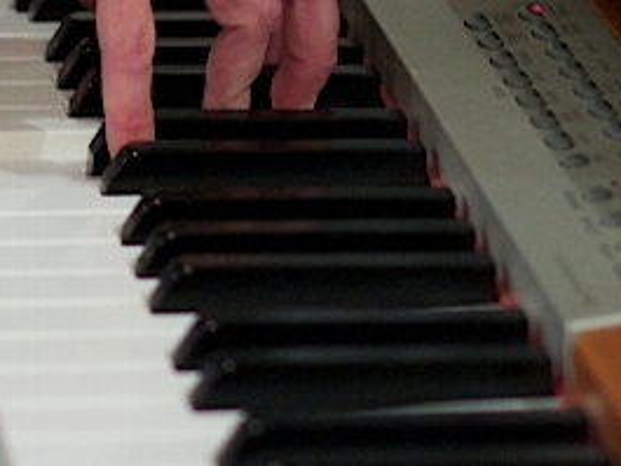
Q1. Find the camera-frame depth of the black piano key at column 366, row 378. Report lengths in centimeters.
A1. The camera is 64 cm from the black piano key at column 366, row 378.

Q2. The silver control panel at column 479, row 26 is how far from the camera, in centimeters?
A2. Roughly 74 cm.

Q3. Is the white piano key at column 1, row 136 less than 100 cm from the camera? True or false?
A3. true

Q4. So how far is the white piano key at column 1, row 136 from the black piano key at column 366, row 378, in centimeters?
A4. Estimated: 14 cm.

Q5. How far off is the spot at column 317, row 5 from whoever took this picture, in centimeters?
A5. The camera is 74 cm from the spot at column 317, row 5.

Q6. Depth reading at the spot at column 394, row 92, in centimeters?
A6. It's 74 cm away.

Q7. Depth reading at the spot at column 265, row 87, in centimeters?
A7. About 76 cm.

